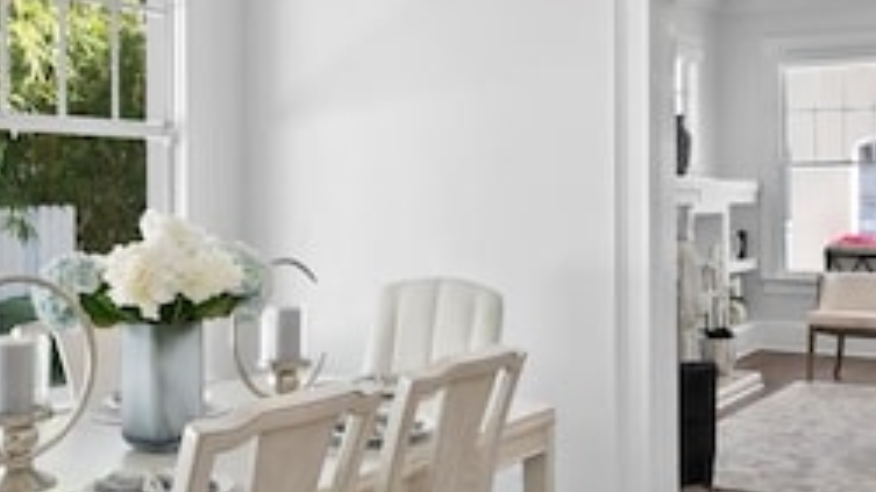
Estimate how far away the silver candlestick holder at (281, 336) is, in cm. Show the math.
Endpoints: (268, 257), (281, 395)
Physical span ≈ 35.7 cm
Apparent span = sqrt((281 - 268)^2 + (395 - 257)^2) = 139 px
Focal length ≈ 1110 px
Depth = focal length * physical span / apparent span = 1110 * 35.7 / 139 = 285.1 cm
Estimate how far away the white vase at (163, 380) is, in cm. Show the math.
Endpoints: (162, 323), (162, 453)
Physical span ≈ 30.0 cm
Apparent span = 453 - 323 = 130 px
Depth = focal length * physical span / apparent span = 1110 * 30.0 / 130 = 256.2 cm
